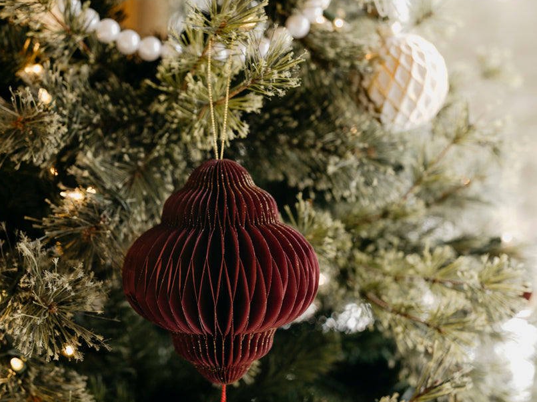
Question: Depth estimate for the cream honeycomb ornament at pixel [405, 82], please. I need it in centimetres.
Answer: Roughly 40.9 cm

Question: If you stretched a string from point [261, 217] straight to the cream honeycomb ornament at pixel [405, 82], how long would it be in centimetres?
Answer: Roughly 15.0 cm

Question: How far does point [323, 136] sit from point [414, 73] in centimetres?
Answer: Roughly 6.8 cm

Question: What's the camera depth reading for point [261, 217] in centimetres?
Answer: Roughly 32.1 cm

